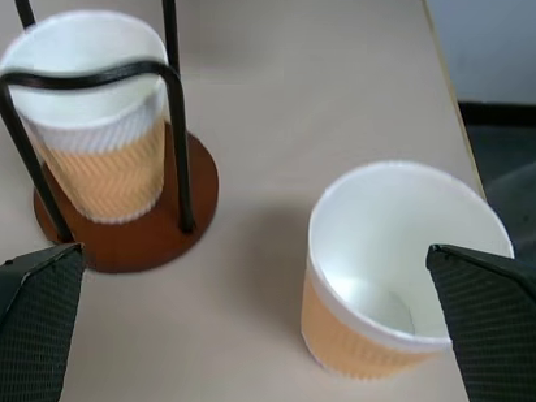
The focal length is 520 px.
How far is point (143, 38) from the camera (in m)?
0.223
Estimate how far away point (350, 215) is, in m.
0.214
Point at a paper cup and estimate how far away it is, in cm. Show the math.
Pixel: (366, 212)
Edge pixels: (320, 362), (452, 177)
Span in the image = sqrt((452 - 320)^2 + (362 - 177)^2) = 227 px
Physical span ≈ 9.6 cm
Distance = focal length * physical span / span in the image = 520 * 9.6 / 227 = 22.0 cm
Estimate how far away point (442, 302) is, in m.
0.099
